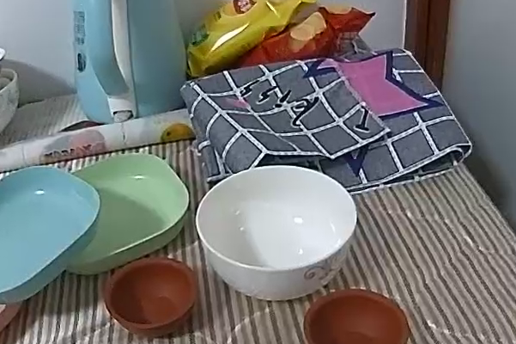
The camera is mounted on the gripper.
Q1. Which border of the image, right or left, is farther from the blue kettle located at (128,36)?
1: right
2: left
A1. 1

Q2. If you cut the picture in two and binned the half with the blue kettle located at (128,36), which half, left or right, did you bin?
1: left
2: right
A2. 1

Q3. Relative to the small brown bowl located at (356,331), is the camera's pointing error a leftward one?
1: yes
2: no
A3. 1

